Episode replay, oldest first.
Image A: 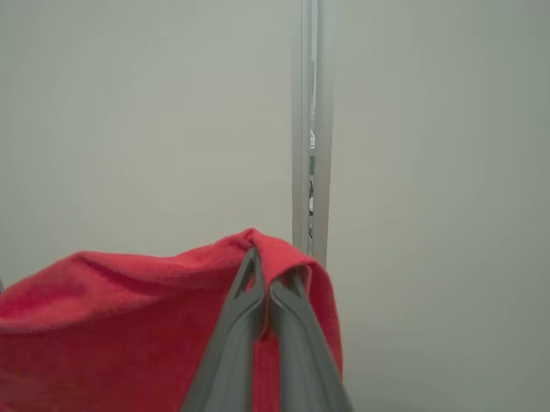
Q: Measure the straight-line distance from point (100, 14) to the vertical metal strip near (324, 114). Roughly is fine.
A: 0.50 m.
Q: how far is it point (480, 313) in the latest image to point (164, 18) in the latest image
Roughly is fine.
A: 0.83 m.
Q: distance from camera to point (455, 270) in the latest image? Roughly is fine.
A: 0.53 m.
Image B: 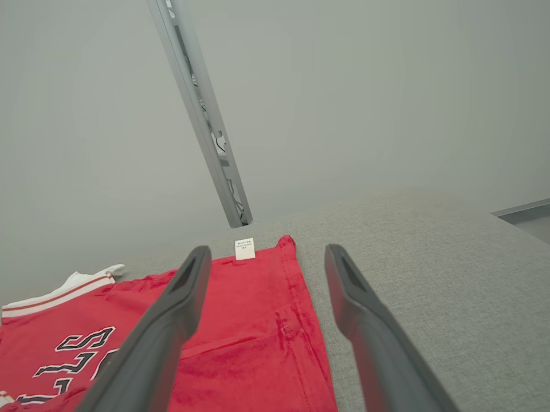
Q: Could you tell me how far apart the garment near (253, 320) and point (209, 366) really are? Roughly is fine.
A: 0.05 m.
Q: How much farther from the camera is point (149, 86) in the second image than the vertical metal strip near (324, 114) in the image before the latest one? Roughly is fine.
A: 0.11 m.
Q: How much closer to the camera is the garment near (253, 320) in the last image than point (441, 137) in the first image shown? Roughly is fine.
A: 0.24 m.
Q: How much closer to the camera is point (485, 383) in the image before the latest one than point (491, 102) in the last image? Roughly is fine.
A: 0.15 m.
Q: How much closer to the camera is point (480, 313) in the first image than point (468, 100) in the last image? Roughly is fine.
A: 0.17 m.
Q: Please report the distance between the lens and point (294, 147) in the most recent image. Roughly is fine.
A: 0.73 m.
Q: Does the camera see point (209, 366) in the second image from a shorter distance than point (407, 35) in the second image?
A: Yep.
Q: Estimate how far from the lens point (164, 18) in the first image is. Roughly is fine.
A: 0.55 m.
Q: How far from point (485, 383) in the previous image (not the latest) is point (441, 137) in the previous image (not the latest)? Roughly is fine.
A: 0.51 m.
